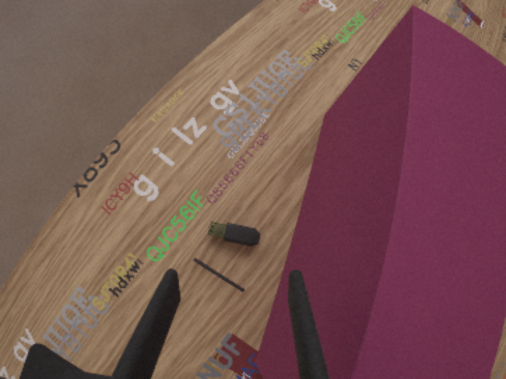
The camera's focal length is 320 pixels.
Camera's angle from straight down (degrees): 15 deg
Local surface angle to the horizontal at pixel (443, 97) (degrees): 0 deg
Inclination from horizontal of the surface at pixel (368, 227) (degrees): 90 deg
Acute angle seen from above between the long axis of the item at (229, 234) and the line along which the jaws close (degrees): 11 deg
